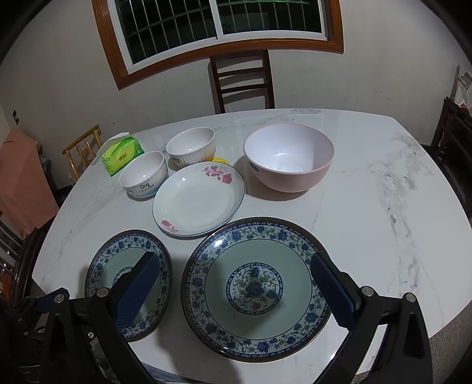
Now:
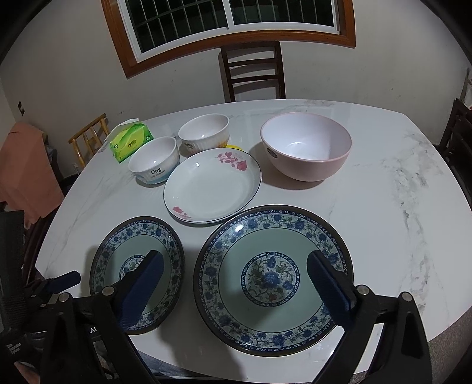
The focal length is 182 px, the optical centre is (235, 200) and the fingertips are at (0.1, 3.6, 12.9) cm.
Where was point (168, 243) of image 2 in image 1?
[157, 255]
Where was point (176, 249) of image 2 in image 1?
[165, 261]
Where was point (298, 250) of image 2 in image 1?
[281, 260]
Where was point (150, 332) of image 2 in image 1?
[142, 339]
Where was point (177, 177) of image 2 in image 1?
[165, 192]
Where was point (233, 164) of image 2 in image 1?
[218, 177]
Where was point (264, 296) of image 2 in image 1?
[248, 305]
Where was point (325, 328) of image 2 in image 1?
[309, 335]
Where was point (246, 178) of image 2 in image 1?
[231, 191]
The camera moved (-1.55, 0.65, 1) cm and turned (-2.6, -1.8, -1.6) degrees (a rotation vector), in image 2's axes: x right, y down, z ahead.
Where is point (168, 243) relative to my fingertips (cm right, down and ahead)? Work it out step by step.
In image 1: (157, 255)
Lens distortion: too large to triangulate
Depth ~ 25.9 cm
Right of the camera ~ -10.2 cm
Down from the camera ~ 6.4 cm
From the fingertips = (right, down, depth) - fingertips = (-10.2, 6.4, 25.9) - (0.1, 3.6, 12.9) = (-10.3, 2.8, 13.0) cm
Would the fingertips close on that exact spot? no
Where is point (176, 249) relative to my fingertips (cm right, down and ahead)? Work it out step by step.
In image 1: (165, 261)
Lens distortion: small
With the camera's turn undone = (165, 261) rotated by (2.6, 1.8, 1.6) degrees = (171, 249)
Parallax in x = 171 - 176 = -5 px, too small to triangulate
Depth ~ 24.5 cm
Right of the camera ~ -8.4 cm
Down from the camera ~ 7.0 cm
From the fingertips = (right, down, depth) - fingertips = (-8.4, 7.0, 24.5) - (0.1, 3.6, 12.9) = (-8.5, 3.4, 11.6) cm
Would the fingertips close on that exact spot? no
